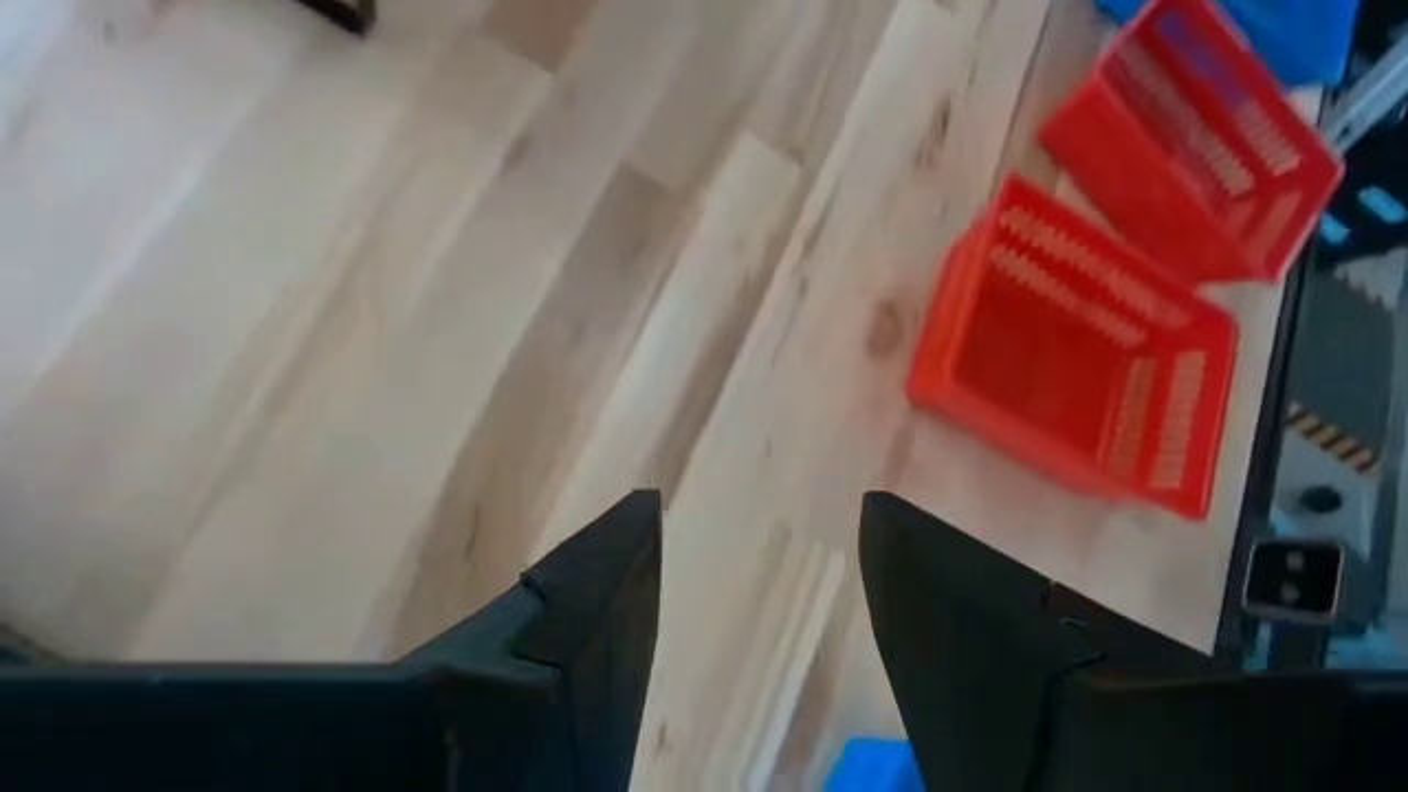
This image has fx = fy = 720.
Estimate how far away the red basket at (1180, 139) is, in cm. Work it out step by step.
Real span ≈ 15.9 cm
Edges: (1104, 56), (1297, 249)
Span in pixels = √((1297 - 1104)² + (249 - 56)²) = 273 px
Depth = focal length · real span / span in pixels = 720 · 15.9 / 273 = 41.9 cm
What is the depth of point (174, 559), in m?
0.250
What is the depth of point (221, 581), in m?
0.254
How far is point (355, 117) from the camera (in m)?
0.295
